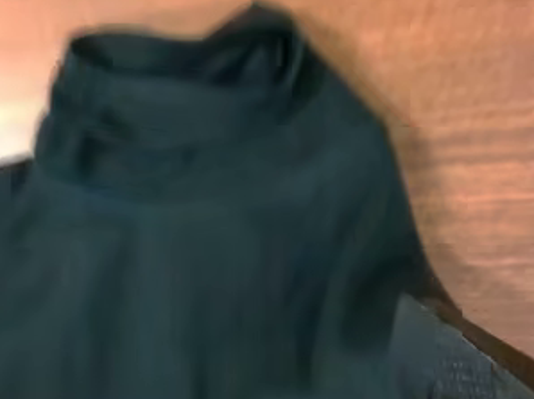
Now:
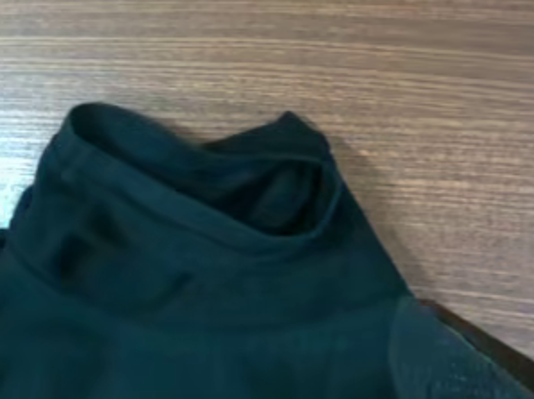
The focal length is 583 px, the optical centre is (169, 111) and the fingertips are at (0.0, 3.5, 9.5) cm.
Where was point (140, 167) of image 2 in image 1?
[136, 72]
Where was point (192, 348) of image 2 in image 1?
[205, 211]
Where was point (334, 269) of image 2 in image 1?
[311, 117]
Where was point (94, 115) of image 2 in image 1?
[90, 42]
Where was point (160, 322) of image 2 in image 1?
[173, 197]
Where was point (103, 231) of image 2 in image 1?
[113, 132]
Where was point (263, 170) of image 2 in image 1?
[240, 48]
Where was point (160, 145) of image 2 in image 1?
[150, 50]
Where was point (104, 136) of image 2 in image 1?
[103, 56]
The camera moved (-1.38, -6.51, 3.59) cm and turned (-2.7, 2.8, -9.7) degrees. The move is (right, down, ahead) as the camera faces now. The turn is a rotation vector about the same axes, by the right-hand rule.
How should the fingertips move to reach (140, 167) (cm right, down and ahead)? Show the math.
In image 1: (136, 72)
Lens distortion: small
Without the rotation = (136, 72) rotated by (2.7, -2.8, 9.7) degrees = (117, 37)
Parallax in y = 37 - 167 = -130 px
Pixels from centre = 37 - 111 = -74 px
Depth = (focal length * move down - pixels from centre * move ahead) / parallax = (583 * (-6.51) - (-74) * 3.59) / (-130) = (-3795.33 - (-265.66)) / (-130) = -3529.67 / (-130) = 27.2 cm
Right of the camera = (x - centre x) * depth / focal length = (140 - 169) * 27.2 / 583 = -1.4 cm
Down from the camera = (y - centre y) * depth / focal length = (167 - 111) * 27.2 / 583 = 2.6 cm
From the fingertips = (right, down, depth) - fingertips = (-1.4, 2.6, 27.2) - (0.0, 3.5, 9.5) = (-1.4, -0.9, 17.7) cm
Is that point where the fingertips would close? no
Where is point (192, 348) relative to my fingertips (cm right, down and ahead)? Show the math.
In image 1: (205, 211)
Lens distortion: small
Without the rotation = (205, 211) rotated by (2.7, -2.8, 9.7) degrees = (162, 185)
Parallax in y = 185 - 348 = -163 px
Pixels from centre = 185 - 111 = 74 px
Depth = (focal length * move down - pixels from centre * move ahead) / parallax = (583 * (-6.51) - 74 * 3.59) / (-163) = (-3795.33 - 265.66) / (-163) = -4060.99 / (-163) = 24.9 cm
Right of the camera = (x - centre x) * depth / focal length = (192 - 169) * 24.9 / 583 = 1.0 cm
Down from the camera = (y - centre y) * depth / focal length = (348 - 111) * 24.9 / 583 = 10.1 cm
From the fingertips = (right, down, depth) - fingertips = (1.0, 10.1, 24.9) - (0.0, 3.5, 9.5) = (1.0, 6.6, 15.4) cm
Is that point where the fingertips would close? no
